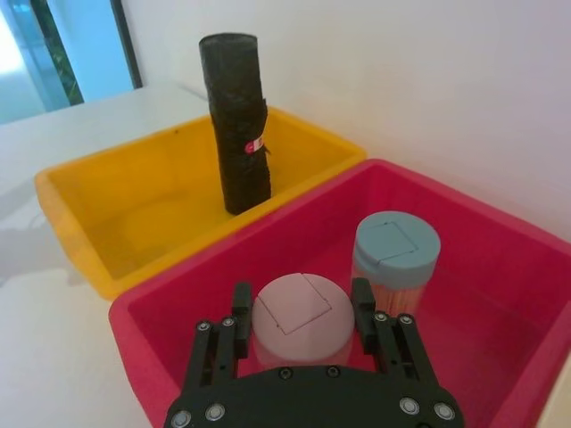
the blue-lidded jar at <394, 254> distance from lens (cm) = 20.2
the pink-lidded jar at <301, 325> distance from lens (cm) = 16.2
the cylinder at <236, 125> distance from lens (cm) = 29.4
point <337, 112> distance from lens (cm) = 41.2
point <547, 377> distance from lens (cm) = 15.5
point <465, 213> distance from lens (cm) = 26.0
